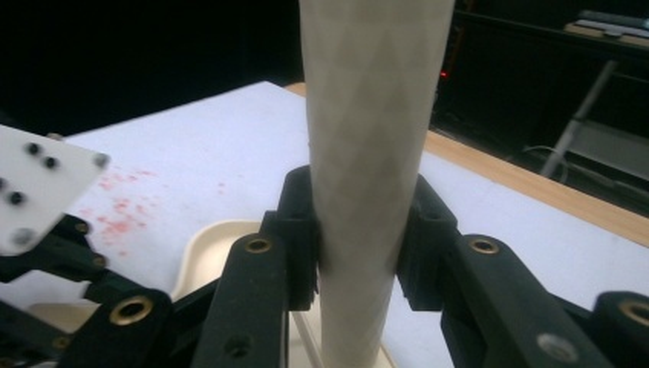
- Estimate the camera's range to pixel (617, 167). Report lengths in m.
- In camera coordinates, pixel (617, 167) has a depth of 1.33m.
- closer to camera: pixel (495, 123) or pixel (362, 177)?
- From the camera's viewpoint, the closer of pixel (495, 123) and pixel (362, 177) is pixel (362, 177).
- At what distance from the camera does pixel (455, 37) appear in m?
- The distance between the camera and pixel (455, 37) comes out to 1.74m.
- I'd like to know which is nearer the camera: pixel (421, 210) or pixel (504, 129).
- Pixel (421, 210) and pixel (504, 129) differ in depth, and the closer of them is pixel (421, 210).
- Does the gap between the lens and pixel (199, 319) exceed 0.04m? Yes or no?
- Yes
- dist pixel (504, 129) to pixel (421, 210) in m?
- Going straight from pixel (504, 129) to pixel (421, 210) covers 1.82m.
